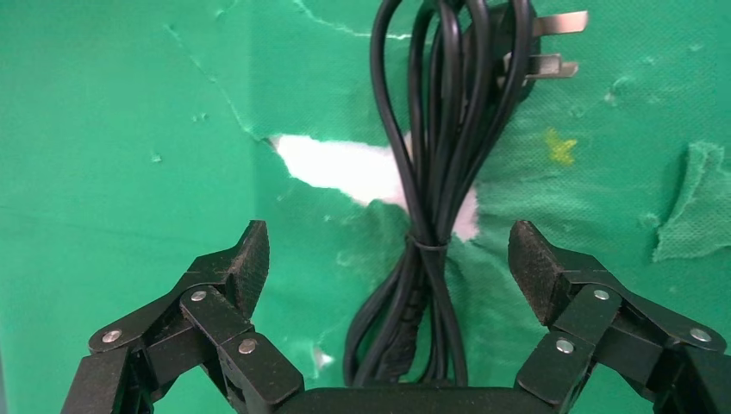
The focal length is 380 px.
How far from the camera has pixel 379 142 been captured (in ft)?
0.625

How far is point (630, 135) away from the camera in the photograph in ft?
0.525

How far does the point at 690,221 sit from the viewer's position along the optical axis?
0.520 ft

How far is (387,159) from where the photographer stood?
191 millimetres

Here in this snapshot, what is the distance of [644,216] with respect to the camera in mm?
165

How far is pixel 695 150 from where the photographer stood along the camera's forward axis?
0.504ft

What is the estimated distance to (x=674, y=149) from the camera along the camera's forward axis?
0.157 metres

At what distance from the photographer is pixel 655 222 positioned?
0.540ft
